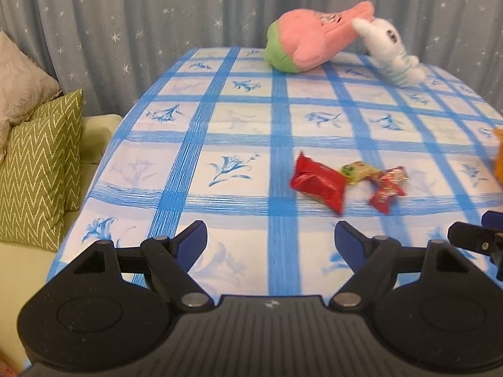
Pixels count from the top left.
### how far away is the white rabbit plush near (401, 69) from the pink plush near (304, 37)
A straight line from the pink plush near (304, 37) to the white rabbit plush near (401, 69) would be 20.3 centimetres long.

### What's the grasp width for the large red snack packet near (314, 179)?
The span of the large red snack packet near (314, 179) from edge to edge is 3.3 centimetres.

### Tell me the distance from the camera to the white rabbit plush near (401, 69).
The estimated depth of the white rabbit plush near (401, 69) from the camera is 45.0 centimetres.

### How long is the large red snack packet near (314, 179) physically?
Along its longest axis, the large red snack packet near (314, 179) measures 5.5 centimetres.

